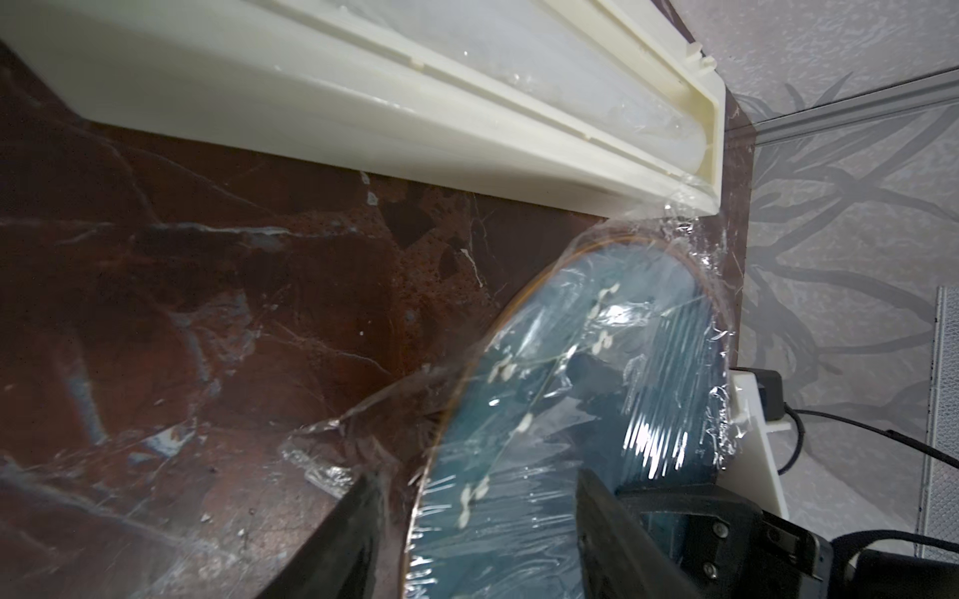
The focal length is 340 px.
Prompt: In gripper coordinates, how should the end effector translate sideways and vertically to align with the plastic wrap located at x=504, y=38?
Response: You'd move 9 mm right and 111 mm up.

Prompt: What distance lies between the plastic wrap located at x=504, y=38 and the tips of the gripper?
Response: 137 mm from the fingertips.

